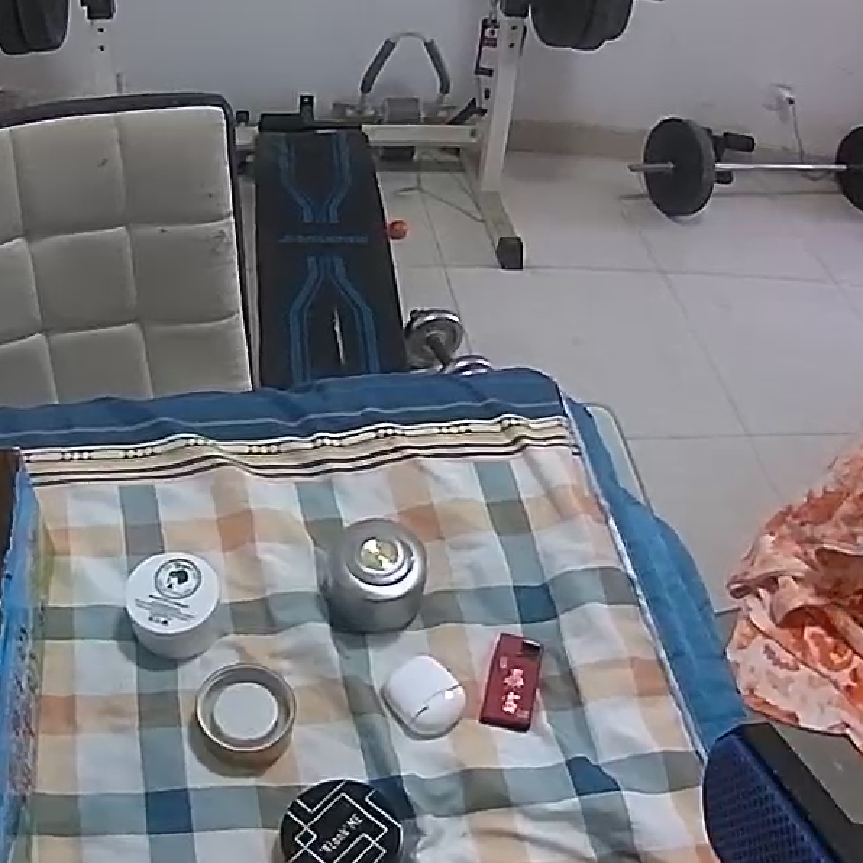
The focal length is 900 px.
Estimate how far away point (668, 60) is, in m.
2.28
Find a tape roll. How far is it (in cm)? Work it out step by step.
Location: (245, 714)
Edge pixels: (194, 713), (296, 713)
Span in pixels = 296 - 194 = 102 px
Physical span ≈ 6.6 cm
Distance from the camera = focal length × physical span / span in pixels = 900 × 6.6 / 102 = 58.2 cm
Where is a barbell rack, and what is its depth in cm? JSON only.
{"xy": [503, 68], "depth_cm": 205.6}
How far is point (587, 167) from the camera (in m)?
2.48
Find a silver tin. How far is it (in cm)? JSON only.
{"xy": [375, 579], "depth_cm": 60.8}
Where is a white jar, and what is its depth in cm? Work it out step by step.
Location: (175, 605)
Edge pixels: (174, 552), (174, 661)
Span in pixels = 661 - 552 = 109 px
Physical span ≈ 7.7 cm
Distance from the camera = focal length × physical span / span in pixels = 900 × 7.7 / 109 = 63.6 cm
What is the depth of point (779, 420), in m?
1.82
